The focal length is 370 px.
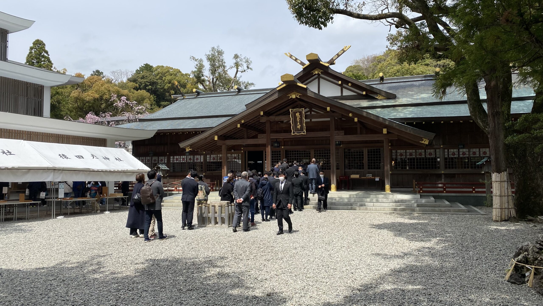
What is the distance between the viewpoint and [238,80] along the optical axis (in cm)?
4159

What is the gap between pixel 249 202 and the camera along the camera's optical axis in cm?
914

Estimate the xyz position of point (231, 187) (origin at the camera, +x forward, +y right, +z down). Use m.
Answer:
(10.35, -1.13, 0.97)

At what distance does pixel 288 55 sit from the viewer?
1959 centimetres

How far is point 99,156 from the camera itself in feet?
47.4

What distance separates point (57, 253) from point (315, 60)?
570 inches

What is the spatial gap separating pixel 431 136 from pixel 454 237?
21.1ft

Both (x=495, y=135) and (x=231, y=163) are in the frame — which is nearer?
(x=495, y=135)

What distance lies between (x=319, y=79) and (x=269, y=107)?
5422 mm

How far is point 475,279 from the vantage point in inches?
201

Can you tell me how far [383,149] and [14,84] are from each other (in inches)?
693

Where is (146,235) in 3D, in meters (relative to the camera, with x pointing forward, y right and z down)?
(8.12, -2.74, 1.81)

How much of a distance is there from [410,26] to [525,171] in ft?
17.1

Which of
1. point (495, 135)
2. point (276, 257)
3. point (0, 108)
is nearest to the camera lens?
point (276, 257)

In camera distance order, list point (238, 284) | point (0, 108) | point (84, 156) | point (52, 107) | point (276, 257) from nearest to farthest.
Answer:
point (238, 284), point (276, 257), point (84, 156), point (0, 108), point (52, 107)

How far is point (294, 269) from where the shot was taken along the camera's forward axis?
570 cm

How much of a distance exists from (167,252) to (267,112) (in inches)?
398

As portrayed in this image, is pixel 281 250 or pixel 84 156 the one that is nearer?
pixel 281 250

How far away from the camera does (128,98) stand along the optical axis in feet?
122

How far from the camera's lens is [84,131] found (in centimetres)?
1692

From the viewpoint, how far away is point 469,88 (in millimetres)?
8680

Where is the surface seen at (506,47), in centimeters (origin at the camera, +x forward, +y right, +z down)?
(554, 354, -158)

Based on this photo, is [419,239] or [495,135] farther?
[495,135]
